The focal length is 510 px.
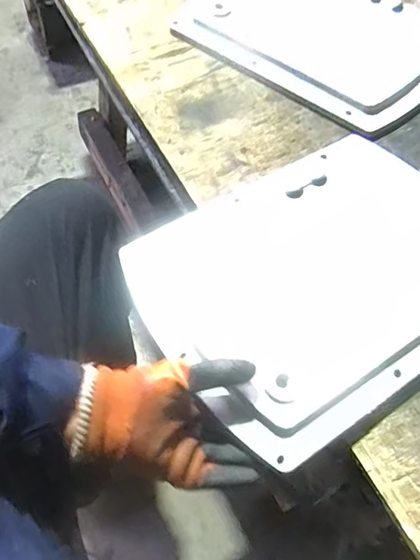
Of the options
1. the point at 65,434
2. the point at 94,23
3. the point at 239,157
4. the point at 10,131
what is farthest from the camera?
the point at 10,131

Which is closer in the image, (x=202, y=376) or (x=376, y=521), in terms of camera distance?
(x=202, y=376)

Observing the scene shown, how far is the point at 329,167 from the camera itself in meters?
0.592

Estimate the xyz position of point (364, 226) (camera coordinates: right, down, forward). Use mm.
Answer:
(165, -56, 551)

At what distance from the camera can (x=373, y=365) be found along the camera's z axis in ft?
1.509

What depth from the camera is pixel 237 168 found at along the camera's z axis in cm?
61.2

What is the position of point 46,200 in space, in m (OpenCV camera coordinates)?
(-0.165, -0.078, 0.514)

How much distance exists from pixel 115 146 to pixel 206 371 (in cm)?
70.2

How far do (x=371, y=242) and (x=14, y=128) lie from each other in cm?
101.0

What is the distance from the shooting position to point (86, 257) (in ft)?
1.711

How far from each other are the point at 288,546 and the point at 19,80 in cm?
126.8

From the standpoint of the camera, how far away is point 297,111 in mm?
658

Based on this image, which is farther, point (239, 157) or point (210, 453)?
point (239, 157)

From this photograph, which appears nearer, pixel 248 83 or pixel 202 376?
pixel 202 376

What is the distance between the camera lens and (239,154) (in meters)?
0.623

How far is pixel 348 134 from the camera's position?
24.85 inches

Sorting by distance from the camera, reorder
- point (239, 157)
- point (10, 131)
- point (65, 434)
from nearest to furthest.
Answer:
point (65, 434), point (239, 157), point (10, 131)

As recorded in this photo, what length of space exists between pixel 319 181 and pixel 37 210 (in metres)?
0.303

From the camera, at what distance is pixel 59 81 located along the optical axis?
1.343 meters

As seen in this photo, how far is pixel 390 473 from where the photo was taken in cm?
43.6

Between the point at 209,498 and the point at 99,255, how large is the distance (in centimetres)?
50.7

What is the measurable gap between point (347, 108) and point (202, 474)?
1.557ft

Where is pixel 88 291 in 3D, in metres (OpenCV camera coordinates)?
(-0.125, 0.013, 0.518)
